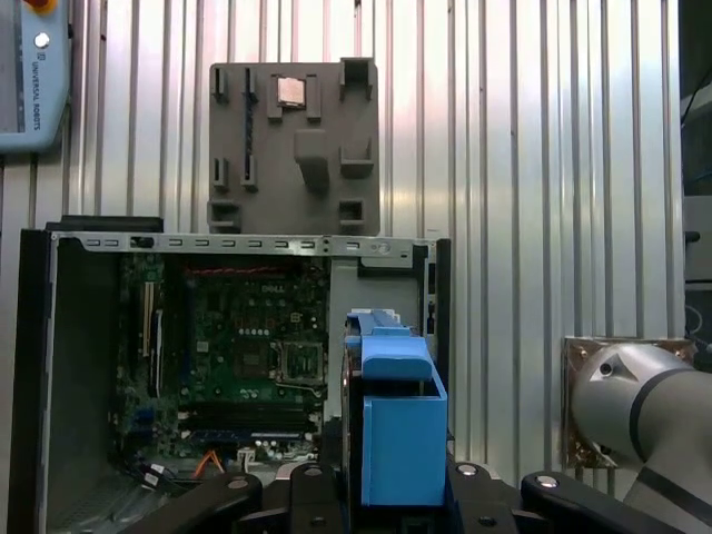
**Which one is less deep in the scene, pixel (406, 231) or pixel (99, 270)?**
That's pixel (99, 270).

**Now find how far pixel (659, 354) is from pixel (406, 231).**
Roughly 32.2cm in a straight line.

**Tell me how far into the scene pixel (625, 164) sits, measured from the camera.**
I'd estimate 56.0cm.

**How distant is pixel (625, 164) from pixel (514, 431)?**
~36.8cm

